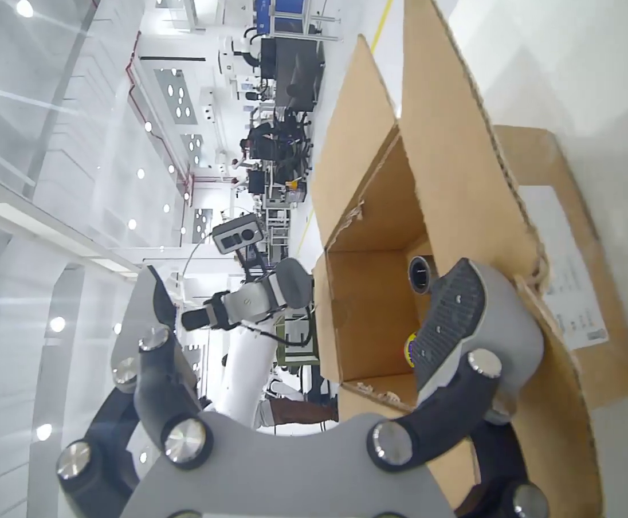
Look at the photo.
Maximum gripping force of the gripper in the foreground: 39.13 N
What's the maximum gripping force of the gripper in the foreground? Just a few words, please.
39.13 N
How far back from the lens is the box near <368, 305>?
about 1.6 ft
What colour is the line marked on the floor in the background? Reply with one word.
Yellow
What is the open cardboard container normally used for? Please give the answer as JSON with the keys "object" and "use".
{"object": "cardboard box", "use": "storing, packing or shipping goods"}
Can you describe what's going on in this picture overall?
A gripper with grey and black jointed fingers is reaching toward an open container that has a couple of small items inside. Behind it is a large, bright white indoor space with ceiling lights, another robot arm and various equipment. The whole view appears turned on its side.
